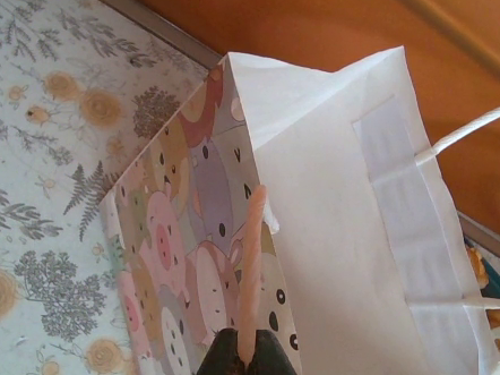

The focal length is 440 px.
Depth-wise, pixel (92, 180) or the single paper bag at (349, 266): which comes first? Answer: The single paper bag at (349, 266)
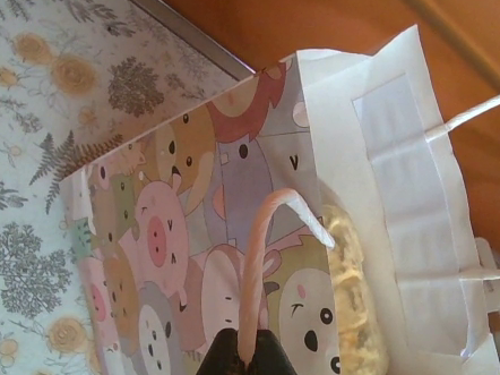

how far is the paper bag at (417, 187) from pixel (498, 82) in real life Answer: Approx. 31.8 centimeters
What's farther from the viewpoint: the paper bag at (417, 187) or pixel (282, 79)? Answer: The paper bag at (417, 187)
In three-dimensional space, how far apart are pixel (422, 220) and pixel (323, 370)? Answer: Approx. 10.8 centimeters
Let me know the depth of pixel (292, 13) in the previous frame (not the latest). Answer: Approx. 46.3 centimeters
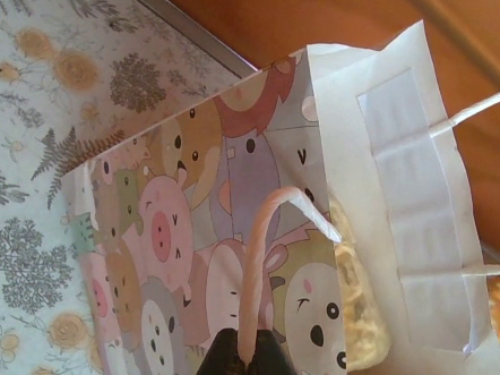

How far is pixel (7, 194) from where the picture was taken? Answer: Approx. 34.8 centimeters
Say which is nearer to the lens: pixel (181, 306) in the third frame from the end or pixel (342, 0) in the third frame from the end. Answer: Pixel (181, 306) in the third frame from the end
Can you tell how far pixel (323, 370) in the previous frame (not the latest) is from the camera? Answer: Approx. 14.6 centimeters
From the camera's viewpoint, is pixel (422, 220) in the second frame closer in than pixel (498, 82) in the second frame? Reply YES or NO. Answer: YES
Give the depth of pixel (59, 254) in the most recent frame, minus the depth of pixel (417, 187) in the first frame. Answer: 13.0 centimeters
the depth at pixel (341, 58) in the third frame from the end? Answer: Approx. 49.6 centimeters
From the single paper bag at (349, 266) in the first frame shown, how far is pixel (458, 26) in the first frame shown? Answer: Approx. 28.8 centimeters
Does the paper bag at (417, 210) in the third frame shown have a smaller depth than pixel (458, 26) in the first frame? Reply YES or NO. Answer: YES
